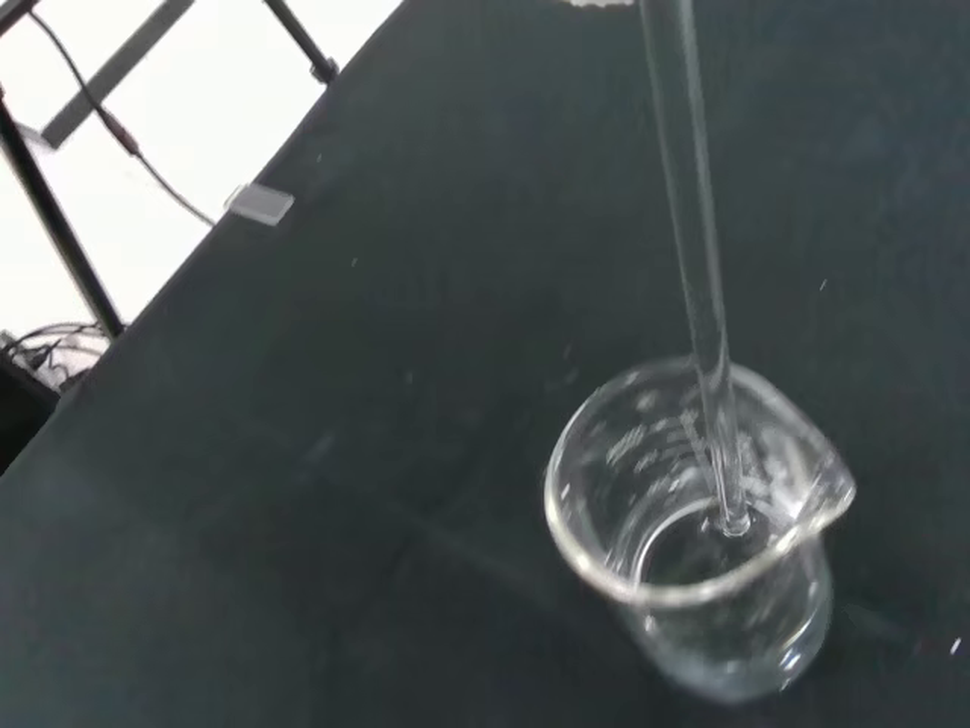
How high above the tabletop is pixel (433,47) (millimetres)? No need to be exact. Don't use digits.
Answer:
zero millimetres
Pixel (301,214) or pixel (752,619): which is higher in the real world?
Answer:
pixel (752,619)
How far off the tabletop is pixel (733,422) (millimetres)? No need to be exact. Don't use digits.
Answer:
seventy-seven millimetres
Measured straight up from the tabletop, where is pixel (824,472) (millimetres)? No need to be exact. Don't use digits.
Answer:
ninety-one millimetres
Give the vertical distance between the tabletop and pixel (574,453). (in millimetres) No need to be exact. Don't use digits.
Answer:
ninety-two millimetres
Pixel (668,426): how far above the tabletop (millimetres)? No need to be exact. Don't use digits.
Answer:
seventy-two millimetres
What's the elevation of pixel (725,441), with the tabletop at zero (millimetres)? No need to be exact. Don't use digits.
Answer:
sixty-three millimetres
